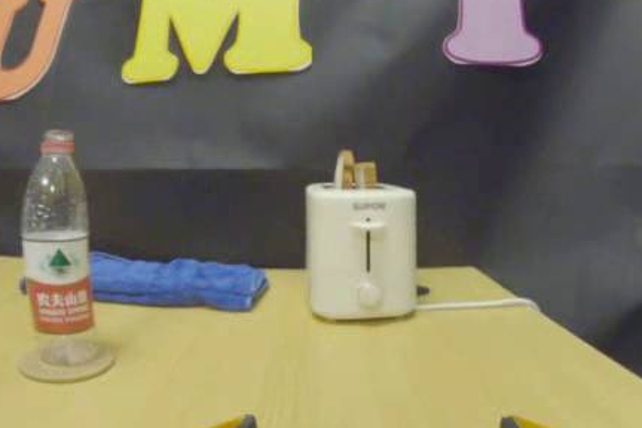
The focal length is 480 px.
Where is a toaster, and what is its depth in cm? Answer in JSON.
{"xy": [361, 250], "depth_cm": 52.2}
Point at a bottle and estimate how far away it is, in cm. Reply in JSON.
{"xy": [57, 265], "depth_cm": 32.8}
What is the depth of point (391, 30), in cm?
69.7
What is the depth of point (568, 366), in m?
0.406
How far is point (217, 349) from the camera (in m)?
0.440
